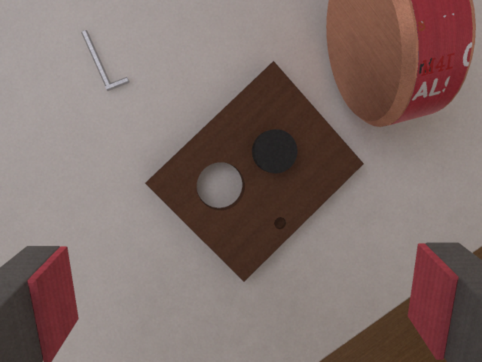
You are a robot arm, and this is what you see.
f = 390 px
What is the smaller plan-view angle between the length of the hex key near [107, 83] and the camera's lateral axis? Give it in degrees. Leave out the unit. 67
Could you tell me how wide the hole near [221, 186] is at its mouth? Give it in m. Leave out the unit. 0.03
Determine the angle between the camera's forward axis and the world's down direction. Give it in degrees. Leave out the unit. 9
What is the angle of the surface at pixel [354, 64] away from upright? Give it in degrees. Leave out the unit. 0
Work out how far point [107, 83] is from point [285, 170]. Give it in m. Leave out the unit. 0.11
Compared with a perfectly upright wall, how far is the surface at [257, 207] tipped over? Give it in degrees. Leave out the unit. 90
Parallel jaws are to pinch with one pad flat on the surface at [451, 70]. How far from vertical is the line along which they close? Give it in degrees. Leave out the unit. 37
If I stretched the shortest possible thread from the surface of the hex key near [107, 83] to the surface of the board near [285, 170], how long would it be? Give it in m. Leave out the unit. 0.05
